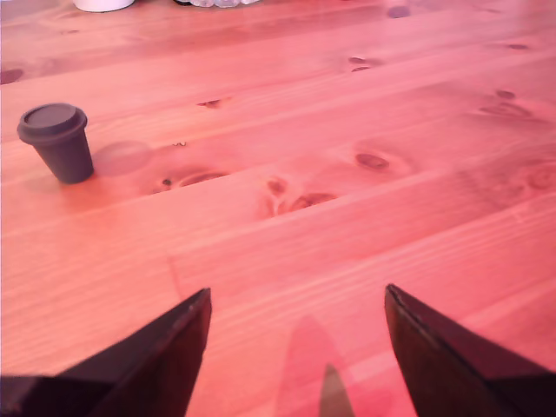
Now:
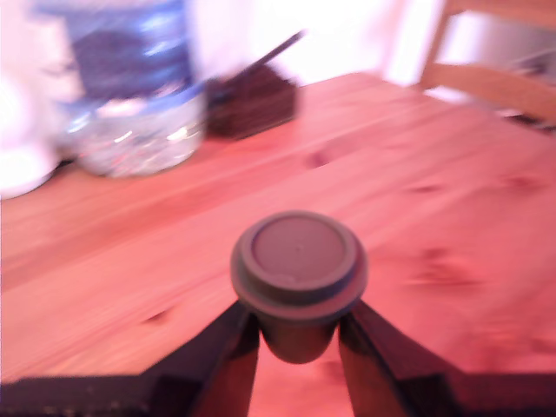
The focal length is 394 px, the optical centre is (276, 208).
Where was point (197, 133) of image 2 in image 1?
out of view
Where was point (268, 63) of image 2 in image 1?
out of view
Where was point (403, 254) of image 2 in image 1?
[471, 91]
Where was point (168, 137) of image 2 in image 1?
out of view
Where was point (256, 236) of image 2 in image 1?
moved
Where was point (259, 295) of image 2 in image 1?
moved
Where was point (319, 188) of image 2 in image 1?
[394, 33]
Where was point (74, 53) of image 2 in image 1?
out of view
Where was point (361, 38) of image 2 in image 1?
out of view
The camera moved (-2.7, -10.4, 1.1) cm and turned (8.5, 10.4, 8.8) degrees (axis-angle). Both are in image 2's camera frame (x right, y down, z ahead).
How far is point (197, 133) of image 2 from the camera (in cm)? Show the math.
Same point in image 1: out of view, so can't triangulate
Depth ~ 46.9 cm
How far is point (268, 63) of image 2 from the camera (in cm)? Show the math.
Same point in image 1: out of view, so can't triangulate
Depth ~ 55.8 cm
